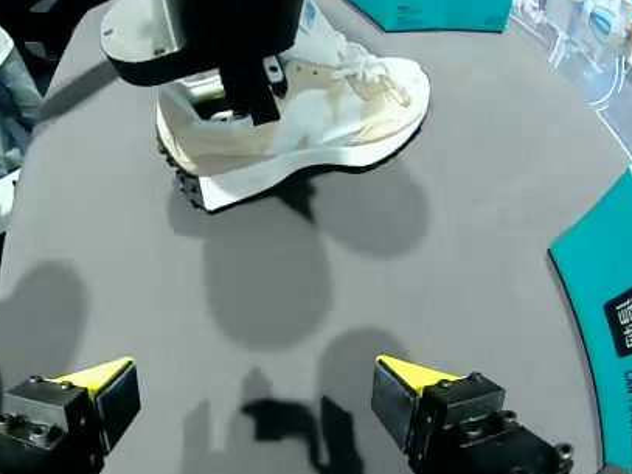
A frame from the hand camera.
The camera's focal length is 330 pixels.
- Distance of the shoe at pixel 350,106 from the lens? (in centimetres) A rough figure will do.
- That's 28 centimetres.
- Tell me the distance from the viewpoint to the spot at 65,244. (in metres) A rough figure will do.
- Around 0.28 metres.
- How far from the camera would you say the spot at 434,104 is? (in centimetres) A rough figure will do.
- Somewhere near 38 centimetres.
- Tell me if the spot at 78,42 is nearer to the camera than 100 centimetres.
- Yes
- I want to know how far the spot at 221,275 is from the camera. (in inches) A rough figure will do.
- Maybe 11 inches.
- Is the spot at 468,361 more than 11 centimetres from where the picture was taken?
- Yes
